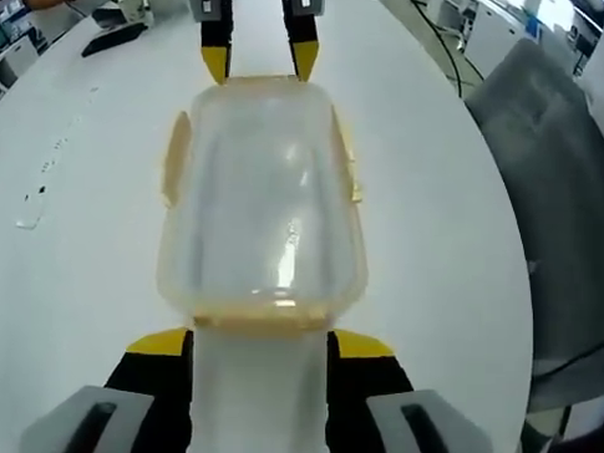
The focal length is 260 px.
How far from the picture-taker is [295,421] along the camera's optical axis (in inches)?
5.91

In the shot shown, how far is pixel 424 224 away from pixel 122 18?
2.653 ft

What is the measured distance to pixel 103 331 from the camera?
0.158m

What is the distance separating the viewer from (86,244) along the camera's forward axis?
0.187 metres

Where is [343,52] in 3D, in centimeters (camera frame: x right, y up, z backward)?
(7.5, 26.8, -34.6)

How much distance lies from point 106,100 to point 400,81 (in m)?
0.438

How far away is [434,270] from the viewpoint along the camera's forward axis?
206 millimetres

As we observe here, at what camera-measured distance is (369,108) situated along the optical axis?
28.6 centimetres

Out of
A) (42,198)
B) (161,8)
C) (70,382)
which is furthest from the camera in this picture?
(161,8)

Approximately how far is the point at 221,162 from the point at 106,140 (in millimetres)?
171

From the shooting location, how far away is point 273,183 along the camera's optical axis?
8.45 inches

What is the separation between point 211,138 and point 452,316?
269mm

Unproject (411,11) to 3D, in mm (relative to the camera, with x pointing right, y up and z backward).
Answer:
(1739, 2973, -2593)

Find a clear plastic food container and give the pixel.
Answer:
[260,196]

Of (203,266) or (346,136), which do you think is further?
(346,136)

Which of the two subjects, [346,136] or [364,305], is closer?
[364,305]

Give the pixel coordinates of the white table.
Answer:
[30, 276]

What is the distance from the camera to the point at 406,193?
0.237m

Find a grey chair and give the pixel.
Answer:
[564, 189]

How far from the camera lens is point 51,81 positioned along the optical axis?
0.323 meters
